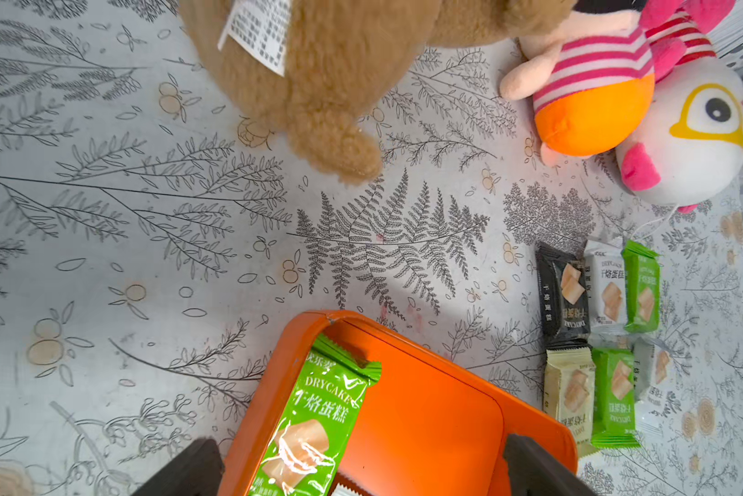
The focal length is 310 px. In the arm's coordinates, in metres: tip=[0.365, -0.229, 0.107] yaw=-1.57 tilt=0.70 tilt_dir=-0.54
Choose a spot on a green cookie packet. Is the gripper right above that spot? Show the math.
Green cookie packet: at (319, 417)
Spot straight below the gripper: (306, 400)
Error right in the image ≈ 0.007 m
Error up in the image ≈ -0.008 m
Image right, in the arm's axes = (cos(yaw), sin(yaw)) = (cos(-1.57), sin(-1.57)) = (0.001, -1.000)
Image up, in the arm's axes = (-sin(yaw), cos(yaw)) = (1.000, 0.001)
Move = error right × image right + error up × image up = 0.007 × (0.001, -1.000) + (-0.008) × (1.000, 0.001) = (-0.008, -0.007) m
Goal = tip + move = (0.365, -0.229) + (-0.008, -0.007) = (0.357, -0.236) m
Distance to move = √((-0.008)² + (-0.007)²) = 0.011 m
Lined up (within 0.02 m)? 0.011 < 0.02, so yes
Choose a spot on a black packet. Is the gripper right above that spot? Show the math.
Black packet: at (562, 269)
Spot straight below the gripper: (306, 400)
Error right in the image ≈ 0.224 m
Error up in the image ≈ 0.074 m
Image right, in the arm's axes = (cos(yaw), sin(yaw)) = (cos(-1.57), sin(-1.57)) = (0.001, -1.000)
Image up, in the arm's axes = (-sin(yaw), cos(yaw)) = (1.000, 0.001)
Move = error right × image right + error up × image up = 0.224 × (0.001, -1.000) + 0.074 × (1.000, 0.001) = (0.074, -0.224) m
Goal = tip + move = (0.365, -0.229) + (0.074, -0.224) = (0.439, -0.453) m
Distance to move = √(0.074² + (-0.224)²) = 0.236 m
Lined up (within 0.02 m)? 0.236 ≥ 0.02, so no
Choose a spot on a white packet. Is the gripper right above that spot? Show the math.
White packet: at (604, 261)
Spot straight below the gripper: (306, 400)
Error right in the image ≈ 0.281 m
Error up in the image ≈ 0.084 m
Image right, in the arm's axes = (cos(yaw), sin(yaw)) = (cos(-1.57), sin(-1.57)) = (0.001, -1.000)
Image up, in the arm's axes = (-sin(yaw), cos(yaw)) = (1.000, 0.001)
Move = error right × image right + error up × image up = 0.281 × (0.001, -1.000) + 0.084 × (1.000, 0.001) = (0.084, -0.281) m
Goal = tip + move = (0.365, -0.229) + (0.084, -0.281) = (0.449, -0.510) m
Distance to move = √(0.084² + (-0.281)²) = 0.293 m
Lined up (within 0.02 m)? 0.293 ≥ 0.02, so no
